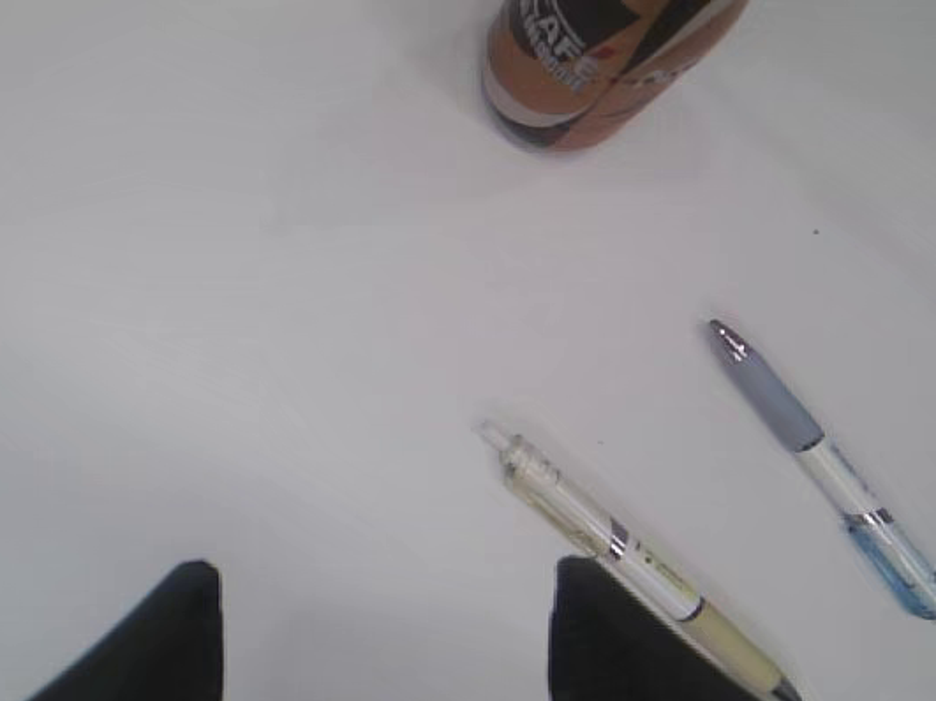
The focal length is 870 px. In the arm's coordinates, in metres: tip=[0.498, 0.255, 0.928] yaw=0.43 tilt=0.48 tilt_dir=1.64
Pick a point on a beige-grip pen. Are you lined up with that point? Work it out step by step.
Beige-grip pen: at (534, 479)
Going straight down, the gripper lands at: (288, 529)
Error right in the image ≈ 0.082 m
Error up in the image ≈ 0.016 m
Image right, in the arm's axes = (cos(yaw), sin(yaw)) = (cos(0.43), sin(0.43)) = (0.909, 0.417)
Image up, in the arm's axes = (-sin(yaw), cos(yaw)) = (-0.417, 0.909)
Move = error right × image right + error up × image up = 0.082 × (0.909, 0.417) + 0.016 × (-0.417, 0.909) = (0.068, 0.049) m
New position = tip + move = (0.498, 0.255) + (0.068, 0.049) = (0.566, 0.304) m
Length of the move = √(0.068² + 0.049²) = 0.084 m
Lined up (within 0.02 m)? 0.084 ≥ 0.02, so no
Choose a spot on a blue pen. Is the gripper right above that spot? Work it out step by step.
Blue pen: at (910, 576)
Going straight down, the gripper lands at: (288, 529)
Error right in the image ≈ 0.223 m
Error up in the image ≈ -0.018 m
Image right, in the arm's axes = (cos(yaw), sin(yaw)) = (cos(0.43), sin(0.43)) = (0.909, 0.417)
Image up, in the arm's axes = (-sin(yaw), cos(yaw)) = (-0.417, 0.909)
Move = error right × image right + error up × image up = 0.223 × (0.909, 0.417) + (-0.018) × (-0.417, 0.909) = (0.210, 0.077) m
New position = tip + move = (0.498, 0.255) + (0.210, 0.077) = (0.708, 0.332) m
Length of the move = √(0.210² + 0.077²) = 0.224 m
Lined up (within 0.02 m)? 0.224 ≥ 0.02, so no
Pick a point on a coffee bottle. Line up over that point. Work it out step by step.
Coffee bottle: at (573, 66)
Going straight down, the gripper lands at: (288, 529)
Error right in the image ≈ 0.075 m
Error up in the image ≈ 0.136 m
Image right, in the arm's axes = (cos(yaw), sin(yaw)) = (cos(0.43), sin(0.43)) = (0.909, 0.417)
Image up, in the arm's axes = (-sin(yaw), cos(yaw)) = (-0.417, 0.909)
Move = error right × image right + error up × image up = 0.075 × (0.909, 0.417) + 0.136 × (-0.417, 0.909) = (0.011, 0.155) m
New position = tip + move = (0.498, 0.255) + (0.011, 0.155) = (0.509, 0.410) m
Length of the move = √(0.011² + 0.155²) = 0.155 m
Lined up to begin with (within 0.02 m)? 0.155 ≥ 0.02, so no
